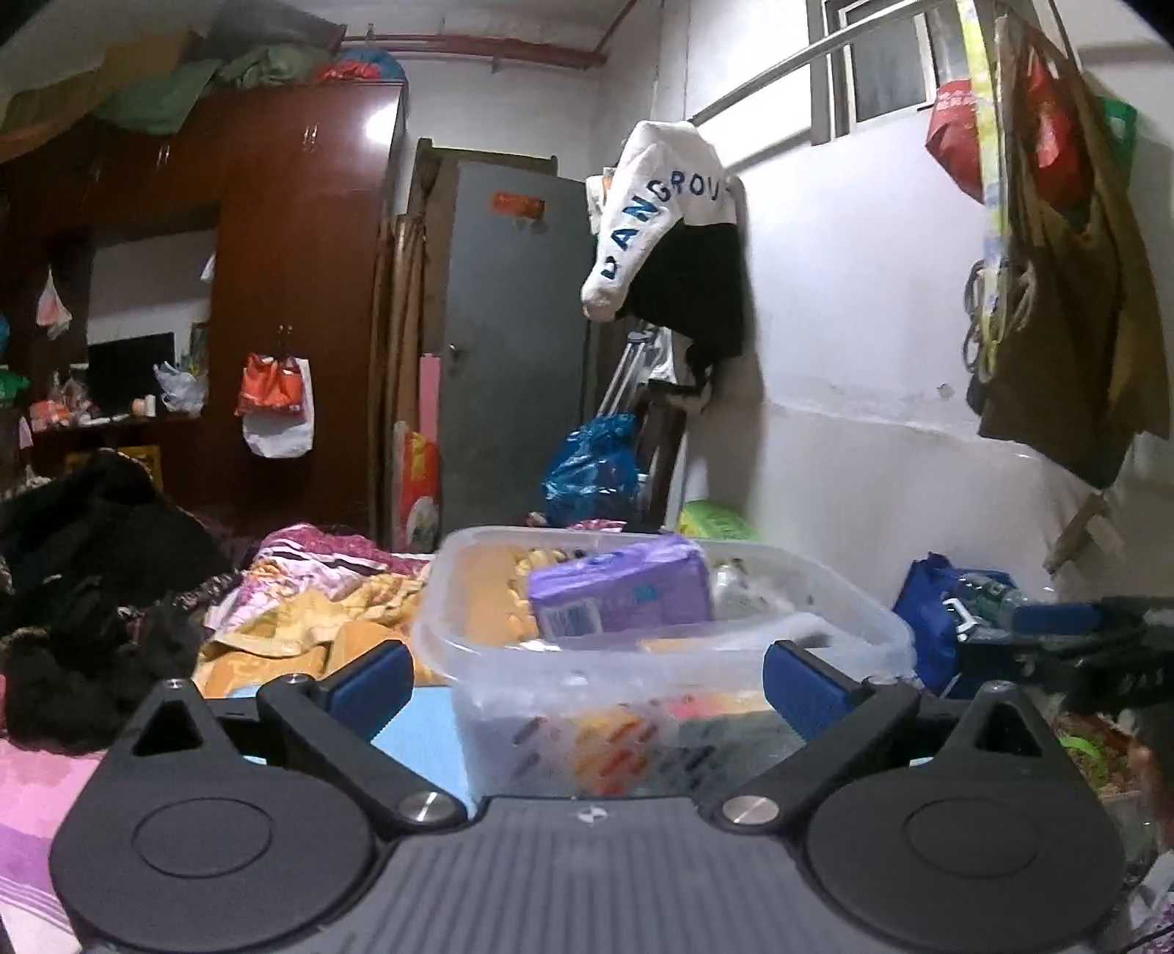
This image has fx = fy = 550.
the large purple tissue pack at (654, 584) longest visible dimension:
11.8 cm.
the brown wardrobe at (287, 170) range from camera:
175.2 cm.
